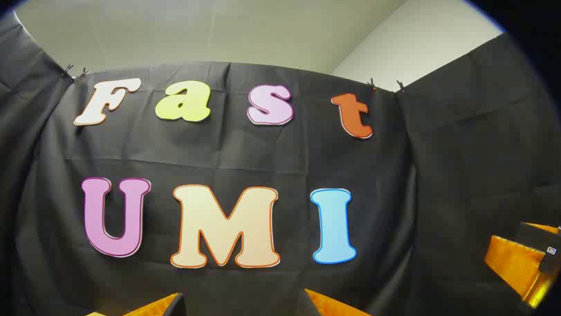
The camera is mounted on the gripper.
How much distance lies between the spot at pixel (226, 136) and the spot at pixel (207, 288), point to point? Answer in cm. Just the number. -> 58.5
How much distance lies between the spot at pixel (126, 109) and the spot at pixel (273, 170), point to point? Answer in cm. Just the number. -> 63.9
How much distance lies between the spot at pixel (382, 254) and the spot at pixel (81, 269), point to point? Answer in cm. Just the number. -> 112.4
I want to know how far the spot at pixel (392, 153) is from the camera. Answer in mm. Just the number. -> 923
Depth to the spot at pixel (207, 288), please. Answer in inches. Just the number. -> 21.5
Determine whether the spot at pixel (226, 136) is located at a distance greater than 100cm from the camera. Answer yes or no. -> no
